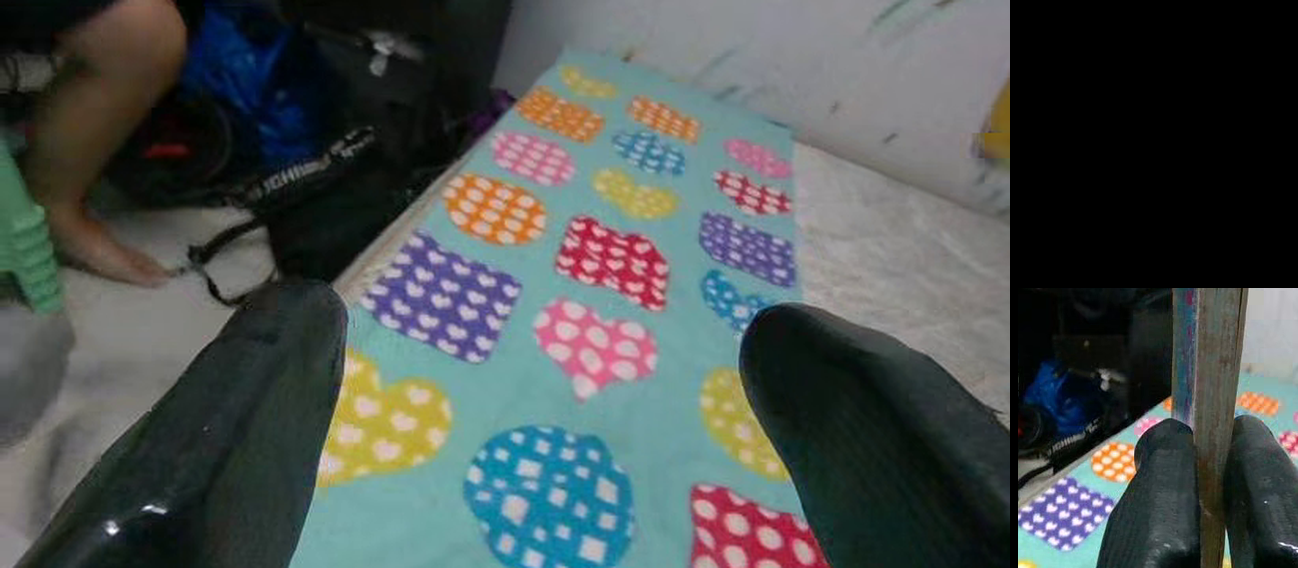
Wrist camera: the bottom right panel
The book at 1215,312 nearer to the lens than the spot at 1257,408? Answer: Yes.
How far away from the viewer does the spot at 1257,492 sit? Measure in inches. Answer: It's roughly 2.7 in from the lens.
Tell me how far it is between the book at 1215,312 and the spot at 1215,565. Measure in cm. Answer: They're about 6.9 cm apart.
